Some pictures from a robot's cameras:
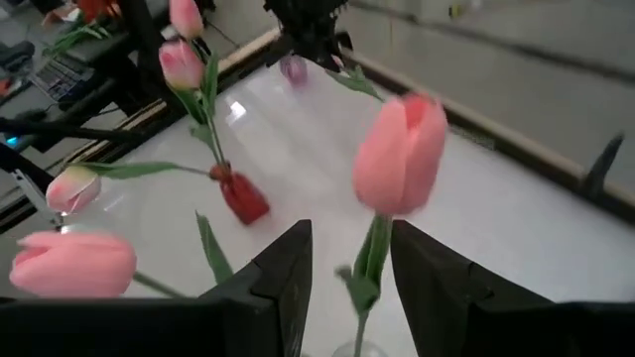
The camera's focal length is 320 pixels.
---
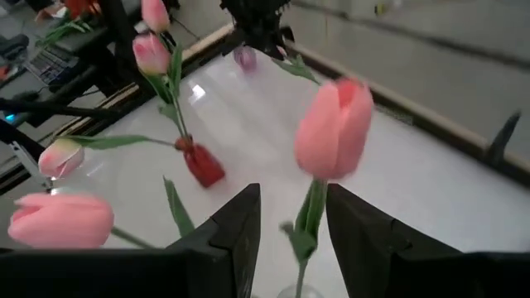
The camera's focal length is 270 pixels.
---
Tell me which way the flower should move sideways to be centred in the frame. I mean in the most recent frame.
right

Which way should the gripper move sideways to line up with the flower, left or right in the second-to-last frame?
left

